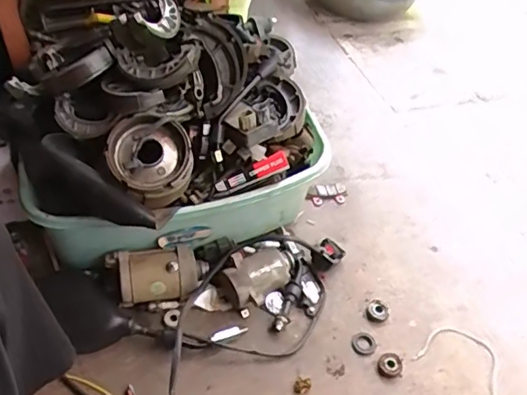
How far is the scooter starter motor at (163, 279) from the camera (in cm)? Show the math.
Edge pixels: (118, 279), (208, 267)
Actual span ≈ 12.7 cm
Span in the image = √((208 - 118)² + (279 - 267)²) = 91 px
Focal length ≈ 540 px
Depth = focal length · actual span / span in the image = 540 · 12.7 / 91 = 75.4 cm
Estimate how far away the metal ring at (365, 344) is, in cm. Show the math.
Edge pixels: (351, 344), (376, 344)
Actual span ≈ 3.6 cm
Span in the image = 376 - 351 = 25 px
Depth = focal length · actual span / span in the image = 540 · 3.6 / 25 = 77.8 cm
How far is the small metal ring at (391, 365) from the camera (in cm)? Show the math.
Edge pixels: (376, 364), (402, 364)
Actual span ≈ 3.5 cm
Span in the image = 402 - 376 = 26 px
Depth = focal length · actual span / span in the image = 540 · 3.5 / 26 = 72.7 cm
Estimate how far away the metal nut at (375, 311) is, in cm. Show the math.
Edge pixels: (377, 299), (377, 323)
Actual span ≈ 3.4 cm
Span in the image = 323 - 299 = 24 px
Depth = focal length · actual span / span in the image = 540 · 3.4 / 24 = 76.5 cm
